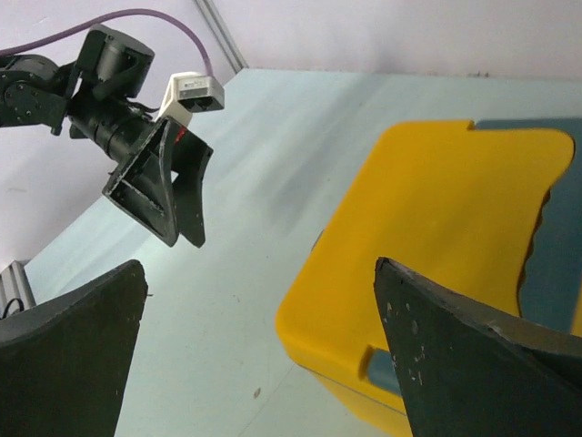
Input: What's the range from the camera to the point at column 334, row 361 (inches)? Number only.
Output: 8.6
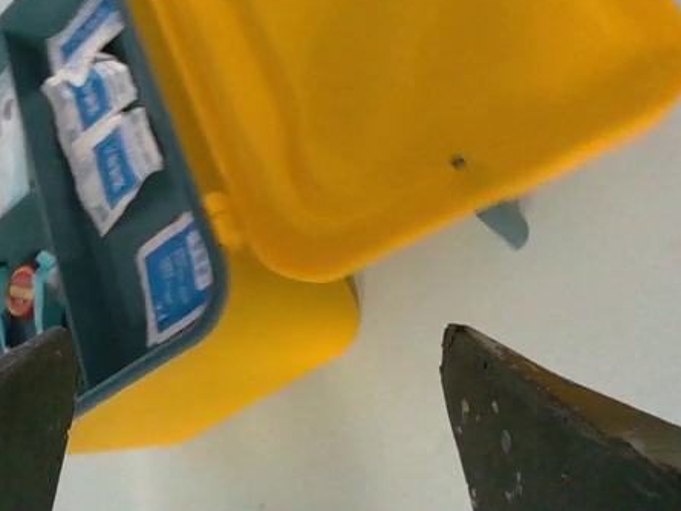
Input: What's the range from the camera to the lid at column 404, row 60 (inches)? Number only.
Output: 10.2
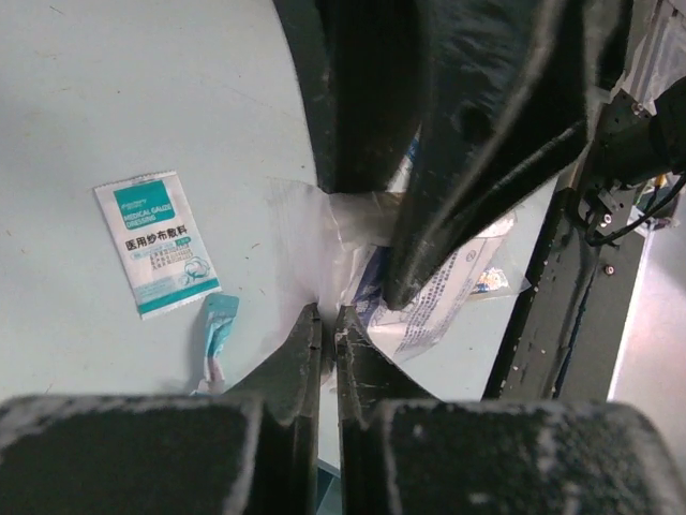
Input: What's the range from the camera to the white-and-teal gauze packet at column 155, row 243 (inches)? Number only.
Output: 13.2
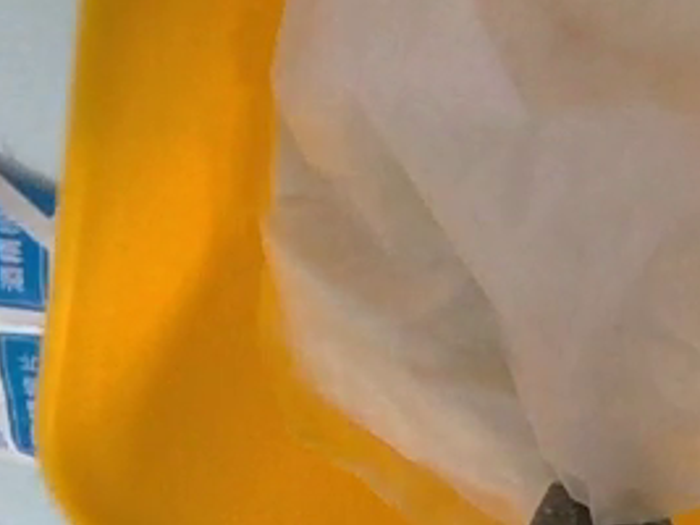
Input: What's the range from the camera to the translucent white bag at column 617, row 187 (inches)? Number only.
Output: 5.0
